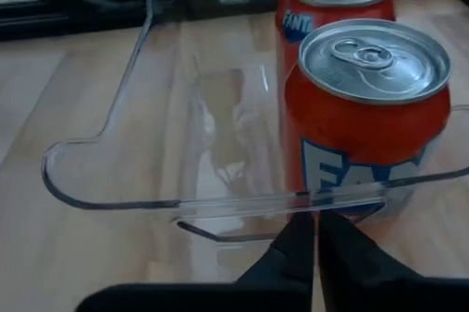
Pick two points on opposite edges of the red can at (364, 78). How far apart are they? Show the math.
True size: about 7.0 cm
Endpoints: (362, 20), (370, 182)
Size in pixels = sqrt((370 - 362)^2 + (182 - 20)^2) = 162 px
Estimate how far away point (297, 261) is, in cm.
6.5
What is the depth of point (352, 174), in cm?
12.3
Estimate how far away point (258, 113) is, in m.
0.288
